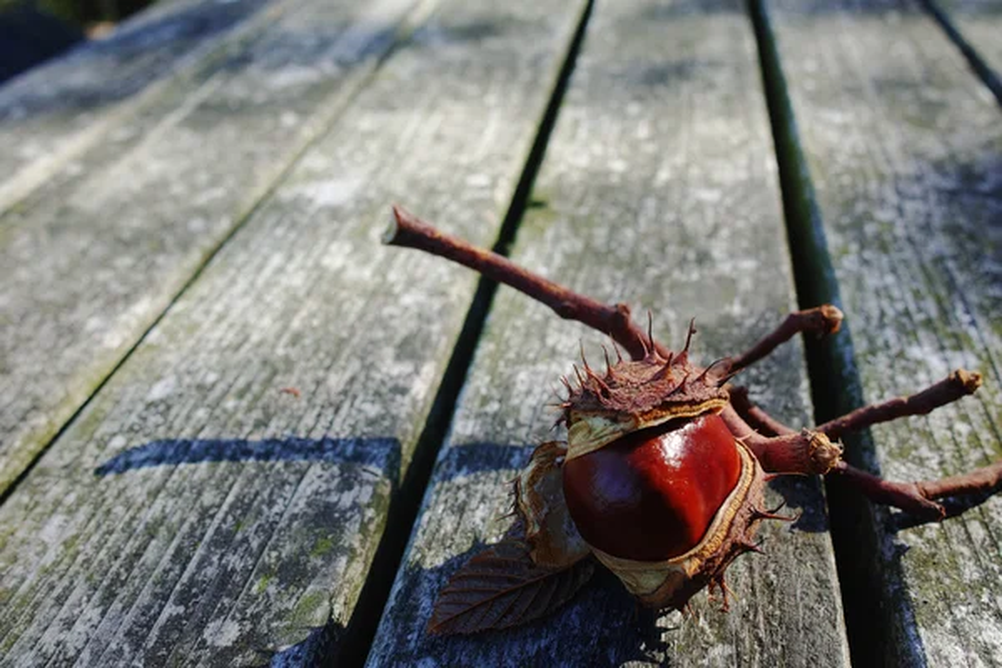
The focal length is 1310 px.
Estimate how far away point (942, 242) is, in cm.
33.0
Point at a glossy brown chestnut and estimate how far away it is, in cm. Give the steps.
Pixel: (653, 488)
Edges: (575, 523), (737, 450)
Size in pixels = √((737 - 575)² + (523 - 450)²) = 178 px
Actual size ≈ 3.0 cm
Depth = focal length · actual size / size in pixels = 1310 · 3.0 / 178 = 22.1 cm
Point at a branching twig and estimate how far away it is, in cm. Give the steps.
Pixel: (740, 408)
Edges: (394, 222), (996, 488)
Size in pixels = √((996 - 394)² + (488 - 222)²) = 658 px
Actual size ≈ 12.7 cm
Depth = focal length · actual size / size in pixels = 1310 · 12.7 / 658 = 25.3 cm
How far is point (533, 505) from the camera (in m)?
0.238
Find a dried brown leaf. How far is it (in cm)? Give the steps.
Pixel: (505, 590)
Edges: (431, 613), (593, 565)
Size in pixels = √((593 - 431)² + (613 - 565)²) = 169 px
Actual size ≈ 3.1 cm
Depth = focal length · actual size / size in pixels = 1310 · 3.1 / 169 = 24.0 cm
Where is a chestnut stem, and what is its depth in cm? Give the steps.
Pixel: (523, 283)
Edges: (396, 222), (667, 349)
Size in pixels = √((667 - 396)² + (349 - 222)²) = 299 px
Actual size ≈ 6.1 cm
Depth = focal length · actual size / size in pixels = 1310 · 6.1 / 299 = 26.7 cm
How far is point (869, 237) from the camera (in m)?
0.334
